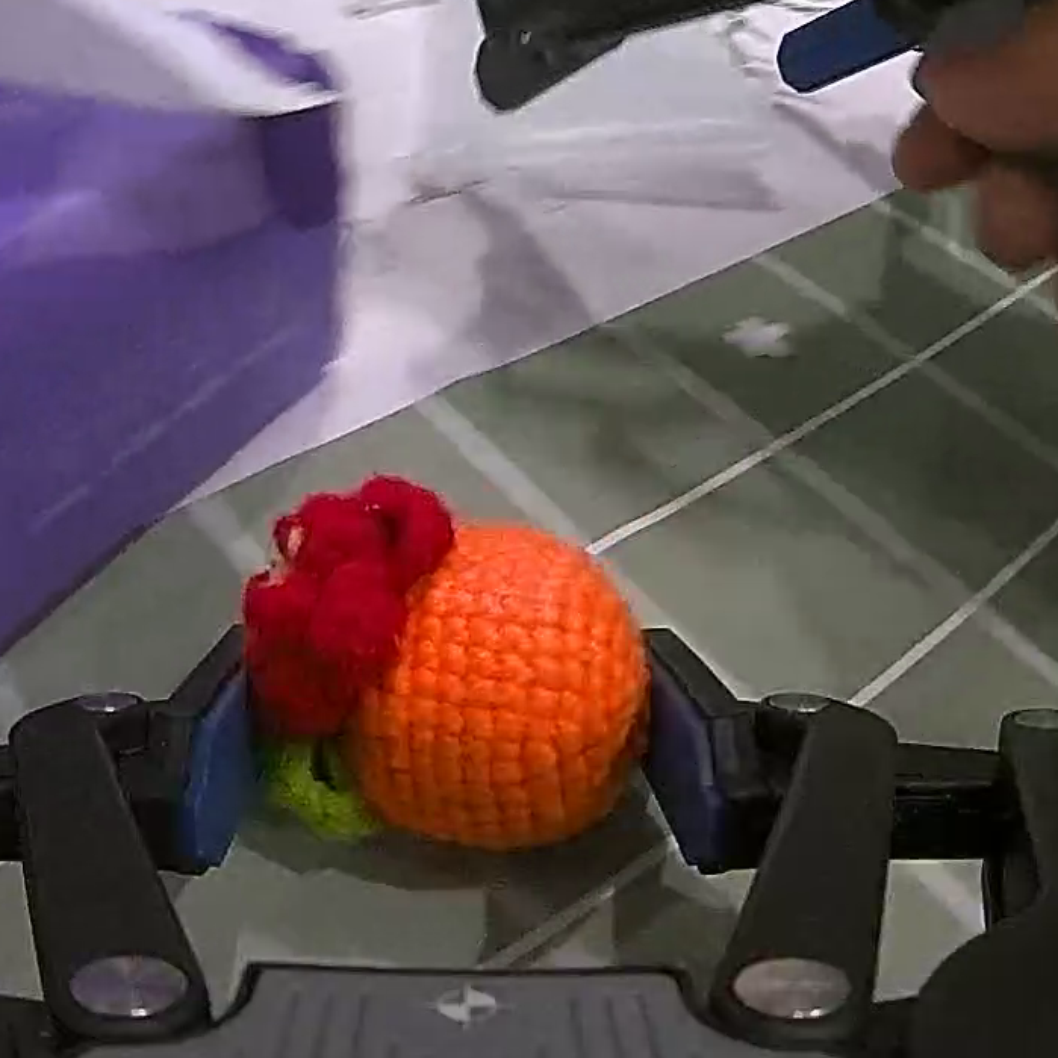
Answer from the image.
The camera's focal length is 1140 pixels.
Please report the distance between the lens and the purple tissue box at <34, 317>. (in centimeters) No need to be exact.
About 15 cm.

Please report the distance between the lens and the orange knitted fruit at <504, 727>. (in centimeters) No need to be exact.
About 12 cm.

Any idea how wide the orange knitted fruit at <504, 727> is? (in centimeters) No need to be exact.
About 3 cm.

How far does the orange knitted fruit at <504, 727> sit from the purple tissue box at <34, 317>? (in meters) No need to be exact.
About 0.09 m.

